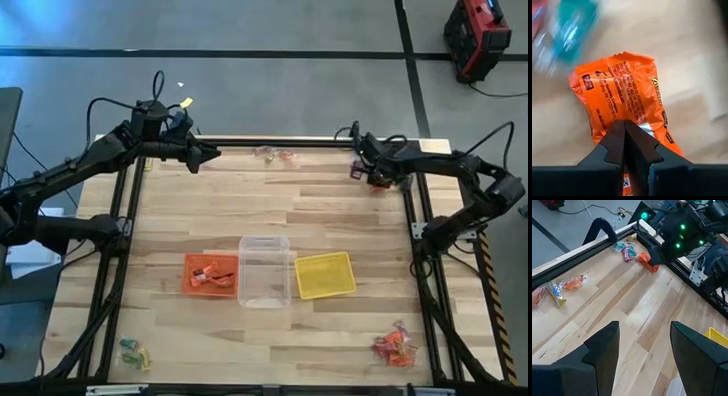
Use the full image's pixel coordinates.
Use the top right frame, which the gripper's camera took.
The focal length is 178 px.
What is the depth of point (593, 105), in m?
0.10
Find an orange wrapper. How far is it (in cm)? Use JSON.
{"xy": [617, 111], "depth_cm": 10.0}
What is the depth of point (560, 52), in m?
0.10
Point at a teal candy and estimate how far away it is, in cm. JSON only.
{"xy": [574, 24], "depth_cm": 10.2}
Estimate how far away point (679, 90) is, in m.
0.11
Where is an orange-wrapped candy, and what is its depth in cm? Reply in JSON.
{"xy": [619, 87], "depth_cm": 9.9}
